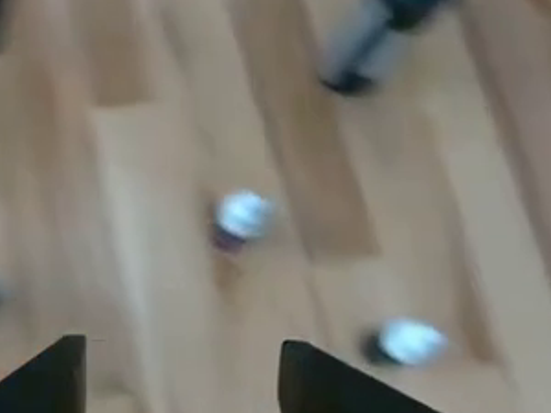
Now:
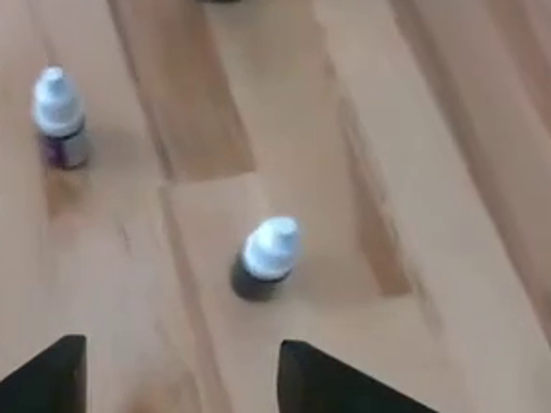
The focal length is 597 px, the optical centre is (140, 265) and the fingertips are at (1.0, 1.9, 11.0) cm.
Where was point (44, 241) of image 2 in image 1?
[218, 316]
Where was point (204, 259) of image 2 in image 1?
[343, 334]
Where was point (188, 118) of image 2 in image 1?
[324, 204]
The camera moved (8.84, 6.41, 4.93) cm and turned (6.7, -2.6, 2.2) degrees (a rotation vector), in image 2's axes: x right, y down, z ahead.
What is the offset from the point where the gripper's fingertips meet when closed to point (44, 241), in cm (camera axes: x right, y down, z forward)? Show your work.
Same point in image 1: (218, 316)
Lens distortion: small
With the camera's turn undone = (218, 316) rotated by (-6.7, 2.6, -2.2) degrees = (251, 384)
Shift in x = 251 - 44 = 207 px
Pixels from centre = 251 - 140 = 111 px
Depth = (focal length · move right - pixels from centre · move ahead) / shift = (597 · 8.84 - 111 · 4.93) / 207 = (5277.48 - 547.23) / 207 = 4730.25 / 207 = 22.9 cm
Right of the camera = (x - centre x) · depth / focal length = (44 - 140) · 22.9 / 597 = -3.7 cm
Down from the camera = (y - centre y) · depth / focal length = (241 - 265) · 22.9 / 597 = -0.9 cm
From the fingertips = (right, down, depth) - fingertips = (-3.7, -0.9, 22.9) - (1.0, 1.9, 11.0) = (-4.7, -2.8, 11.9) cm
Between the fingers? no
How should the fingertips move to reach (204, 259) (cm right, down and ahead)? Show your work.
Same point in image 1: (343, 334)
Lens distortion: small
With the camera's turn undone = (343, 334) rotated by (-6.7, 2.6, -2.2) degrees = (382, 399)
Shift in x = 382 - 204 = 178 px
Pixels from centre = 382 - 140 = 242 px
Depth = (focal length · move right - pixels from centre · move ahead) / shift = (597 · 8.84 - 242 · 4.93) / 178 = (5277.48 - 1193.06) / 178 = 4084.42 / 178 = 22.9 cm
Right of the camera = (x - centre x) · depth / focal length = (204 - 140) · 22.9 / 597 = 2.5 cm
Down from the camera = (y - centre y) · depth / focal length = (259 - 265) · 22.9 / 597 = -0.2 cm
From the fingertips = (right, down, depth) - fingertips = (2.5, -0.2, 22.9) - (1.0, 1.9, 11.0) = (1.5, -2.1, 11.9) cm
Between the fingers? no
